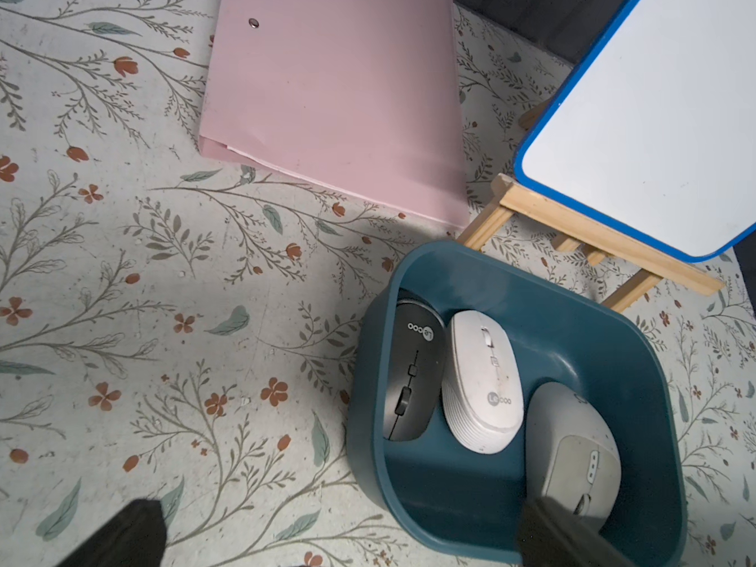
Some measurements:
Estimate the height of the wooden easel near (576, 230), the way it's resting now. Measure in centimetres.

8.5

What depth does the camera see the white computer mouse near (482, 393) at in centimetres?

25.8

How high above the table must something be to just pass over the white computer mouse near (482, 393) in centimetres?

3.4

